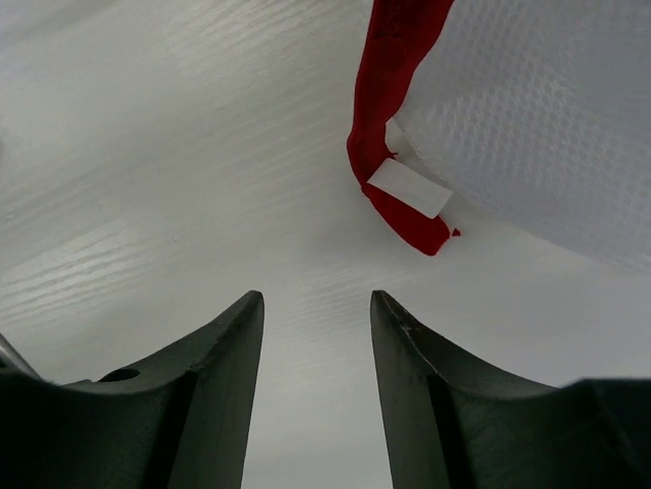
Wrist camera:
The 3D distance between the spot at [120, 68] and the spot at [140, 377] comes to 13.3 cm.
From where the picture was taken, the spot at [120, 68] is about 15.5 cm away.
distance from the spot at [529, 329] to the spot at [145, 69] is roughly 20.7 cm
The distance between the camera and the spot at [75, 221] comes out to 18.7 cm.
